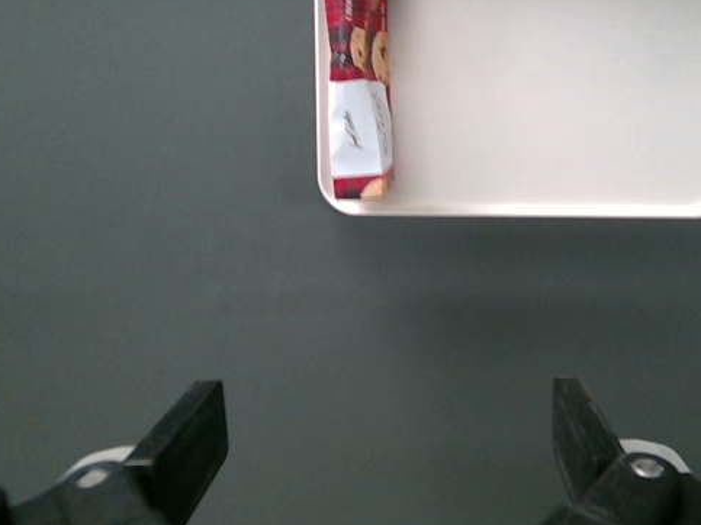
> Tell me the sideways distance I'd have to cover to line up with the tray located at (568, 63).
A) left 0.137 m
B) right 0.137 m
B
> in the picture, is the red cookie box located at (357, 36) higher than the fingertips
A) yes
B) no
A
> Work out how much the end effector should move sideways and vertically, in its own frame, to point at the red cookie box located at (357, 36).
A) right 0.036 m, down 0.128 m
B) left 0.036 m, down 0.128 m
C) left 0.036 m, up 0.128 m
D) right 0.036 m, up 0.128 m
C
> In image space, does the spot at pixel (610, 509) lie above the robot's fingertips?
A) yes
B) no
B
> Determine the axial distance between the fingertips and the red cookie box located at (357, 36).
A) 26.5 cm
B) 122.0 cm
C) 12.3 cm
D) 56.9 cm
A
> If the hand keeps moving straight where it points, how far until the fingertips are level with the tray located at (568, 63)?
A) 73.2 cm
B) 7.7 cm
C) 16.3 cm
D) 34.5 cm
D
